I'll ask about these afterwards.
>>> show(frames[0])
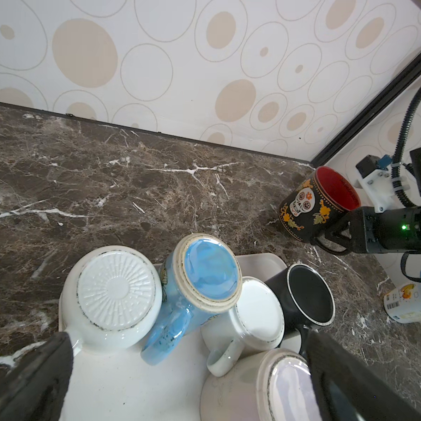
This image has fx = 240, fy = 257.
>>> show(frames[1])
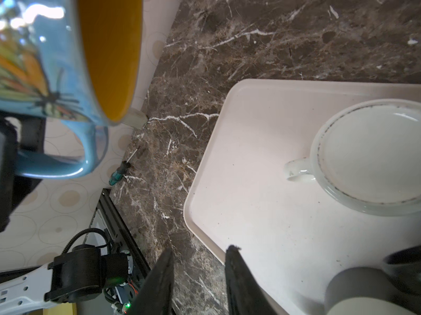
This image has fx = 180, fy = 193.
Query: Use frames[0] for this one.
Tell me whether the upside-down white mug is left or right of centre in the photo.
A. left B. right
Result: A
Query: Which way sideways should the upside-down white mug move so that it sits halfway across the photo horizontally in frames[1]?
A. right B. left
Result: B
